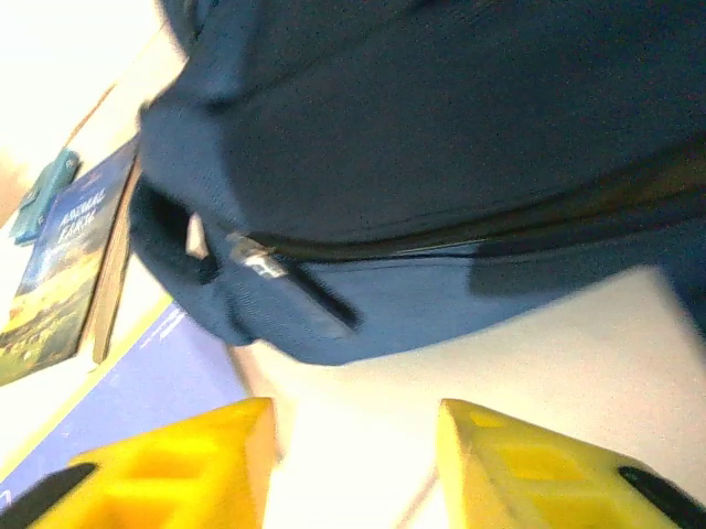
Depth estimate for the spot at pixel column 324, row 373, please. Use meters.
0.201

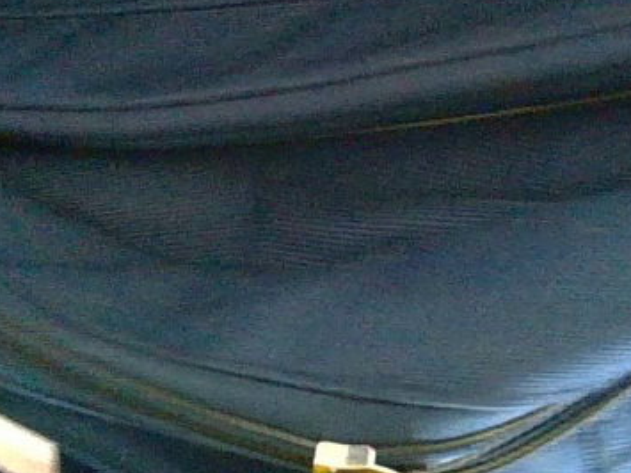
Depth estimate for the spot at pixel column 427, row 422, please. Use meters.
0.094

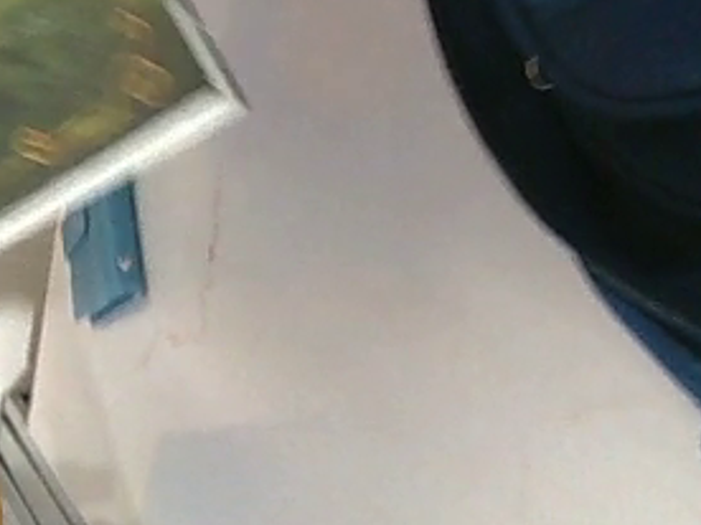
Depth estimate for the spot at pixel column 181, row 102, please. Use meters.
0.184

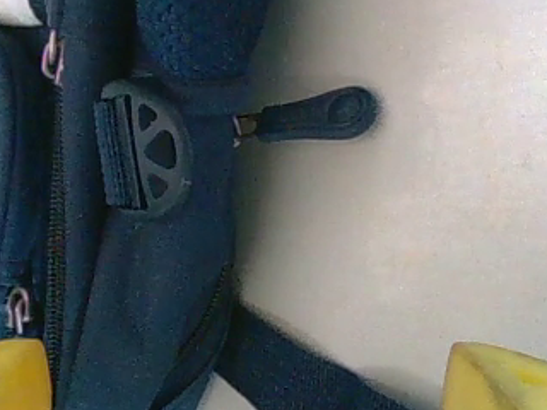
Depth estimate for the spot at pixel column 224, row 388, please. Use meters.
0.208

